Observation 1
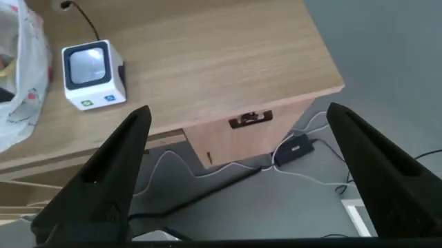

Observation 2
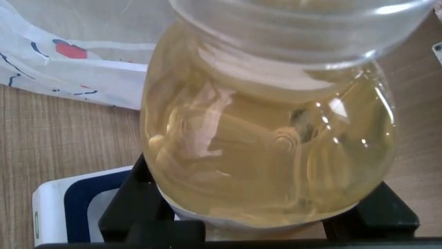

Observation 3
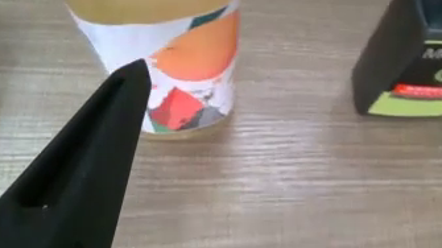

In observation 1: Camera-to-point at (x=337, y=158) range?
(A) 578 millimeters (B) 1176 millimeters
B
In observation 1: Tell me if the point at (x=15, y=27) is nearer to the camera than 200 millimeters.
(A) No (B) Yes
A
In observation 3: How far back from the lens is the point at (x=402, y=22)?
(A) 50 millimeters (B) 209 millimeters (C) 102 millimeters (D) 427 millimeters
B
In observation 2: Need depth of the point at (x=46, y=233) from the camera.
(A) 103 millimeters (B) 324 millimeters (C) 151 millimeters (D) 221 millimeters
C
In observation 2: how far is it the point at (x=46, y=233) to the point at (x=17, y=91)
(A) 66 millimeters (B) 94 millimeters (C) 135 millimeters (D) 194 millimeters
C
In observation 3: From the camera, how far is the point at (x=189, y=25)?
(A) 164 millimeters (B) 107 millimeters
A
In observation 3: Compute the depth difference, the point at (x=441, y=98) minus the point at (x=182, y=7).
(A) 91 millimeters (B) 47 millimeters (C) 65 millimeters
A
